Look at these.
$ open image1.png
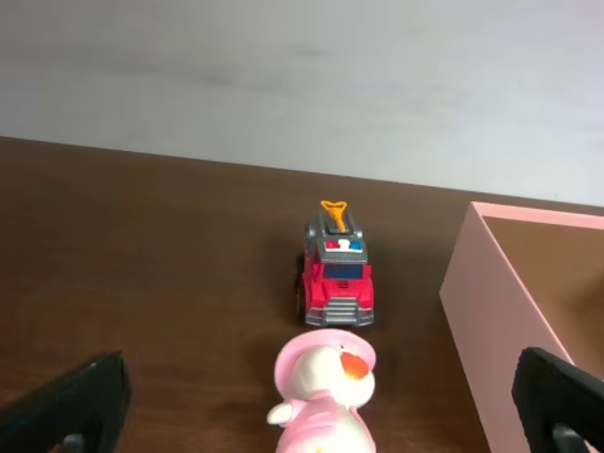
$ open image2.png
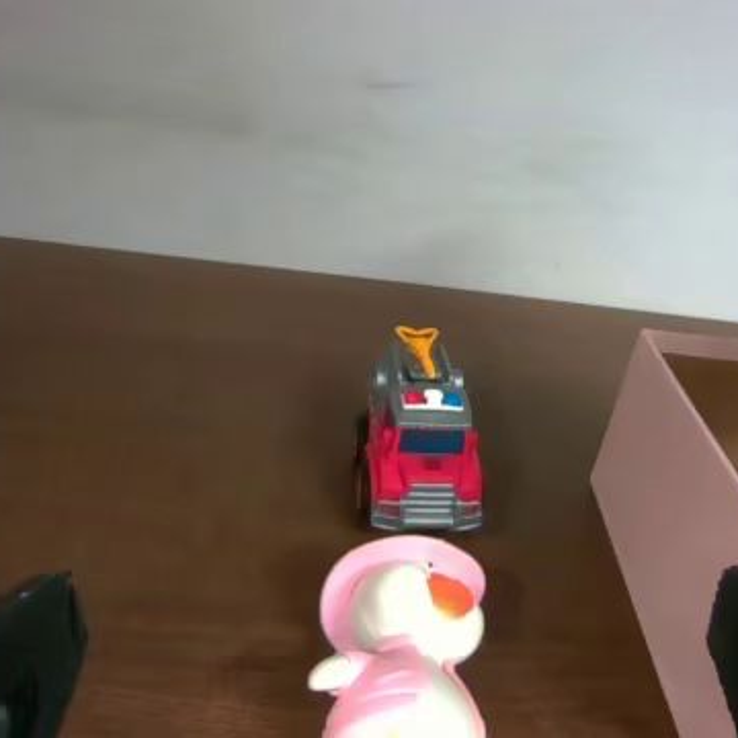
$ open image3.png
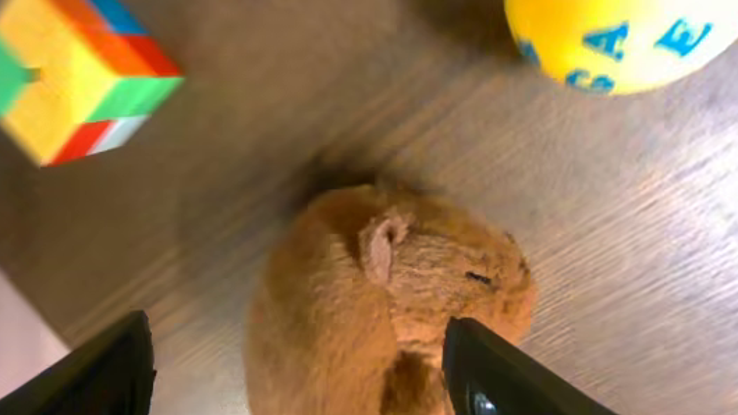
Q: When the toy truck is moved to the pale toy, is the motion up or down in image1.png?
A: down
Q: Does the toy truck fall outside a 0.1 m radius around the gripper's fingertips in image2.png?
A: yes
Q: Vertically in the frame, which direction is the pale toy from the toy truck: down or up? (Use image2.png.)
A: down
